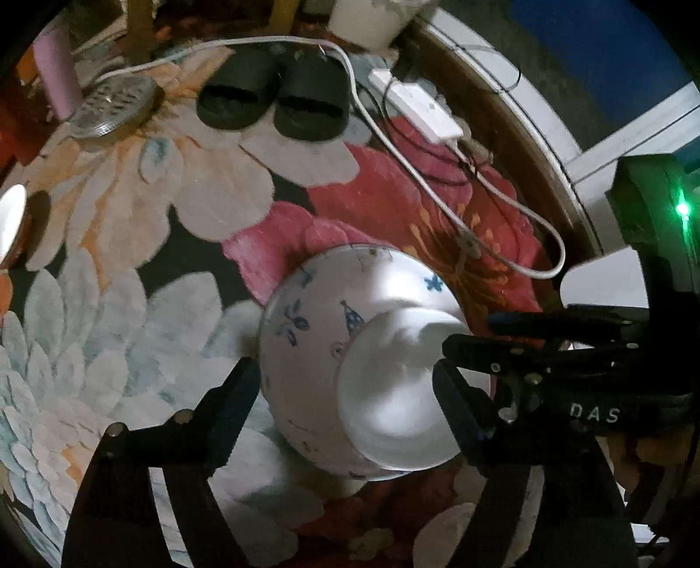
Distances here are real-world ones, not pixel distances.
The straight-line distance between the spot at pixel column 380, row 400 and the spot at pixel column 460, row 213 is 30.4 cm.
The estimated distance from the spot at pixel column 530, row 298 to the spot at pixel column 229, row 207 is 45.1 cm.
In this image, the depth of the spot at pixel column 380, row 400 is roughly 15.3 cm.
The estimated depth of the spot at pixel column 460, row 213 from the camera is 35.4 cm.
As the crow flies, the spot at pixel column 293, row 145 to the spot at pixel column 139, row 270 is 22.2 cm.
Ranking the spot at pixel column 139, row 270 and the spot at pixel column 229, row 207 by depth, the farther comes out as the spot at pixel column 229, row 207.
